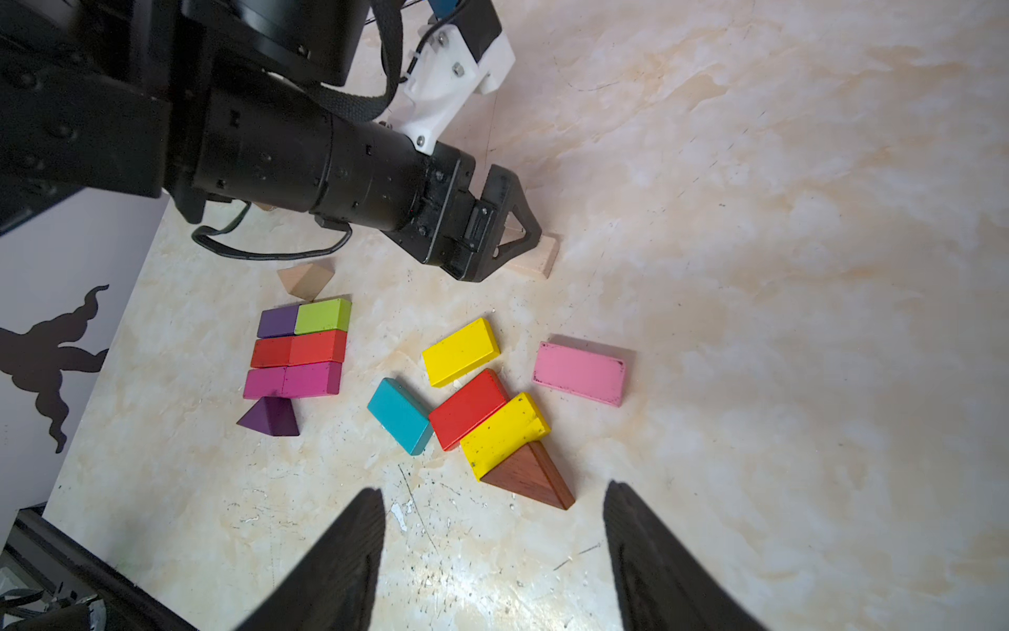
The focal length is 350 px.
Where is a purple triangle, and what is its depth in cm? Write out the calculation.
Location: (268, 417)
Endpoints: (268, 396), (268, 435)
Span in pixels = 435 − 396 = 39 px
True span ≈ 3.5 cm
Distance = focal length × true span / span in pixels = 350 × 3.5 / 39 = 31.4 cm
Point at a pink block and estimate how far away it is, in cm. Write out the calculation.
Location: (583, 373)
Endpoints: (535, 362), (623, 384)
Span in pixels = √((623 − 535)² + (384 − 362)²) = 91 px
True span ≈ 6.2 cm
Distance = focal length × true span / span in pixels = 350 × 6.2 / 91 = 23.8 cm
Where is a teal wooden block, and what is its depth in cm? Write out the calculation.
Location: (401, 413)
Endpoints: (377, 388), (427, 440)
Span in pixels = √((427 − 377)² + (440 − 388)²) = 72 px
True span ≈ 6.3 cm
Distance = focal length × true span / span in pixels = 350 × 6.3 / 72 = 30.6 cm
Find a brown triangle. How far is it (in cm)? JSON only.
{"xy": [527, 474], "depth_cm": 22.7}
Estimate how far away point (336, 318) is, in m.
0.35
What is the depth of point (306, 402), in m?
0.36
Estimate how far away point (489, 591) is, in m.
0.24
